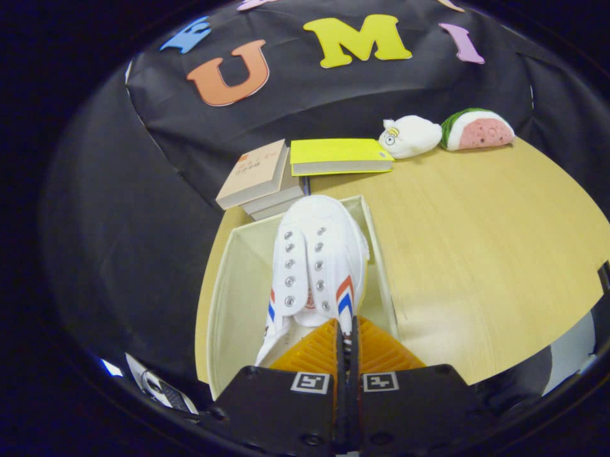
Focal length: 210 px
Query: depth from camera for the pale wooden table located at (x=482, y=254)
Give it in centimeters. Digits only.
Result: 25.5
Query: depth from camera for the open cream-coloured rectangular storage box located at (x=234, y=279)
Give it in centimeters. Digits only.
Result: 28.0
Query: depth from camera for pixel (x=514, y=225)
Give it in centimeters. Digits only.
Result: 24.2
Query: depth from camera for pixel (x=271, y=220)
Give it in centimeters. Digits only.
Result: 29.2
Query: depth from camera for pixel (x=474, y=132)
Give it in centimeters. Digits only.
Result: 37.3
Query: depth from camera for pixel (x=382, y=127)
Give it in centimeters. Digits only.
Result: 68.8
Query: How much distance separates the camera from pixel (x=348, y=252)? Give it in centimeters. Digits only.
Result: 15.4
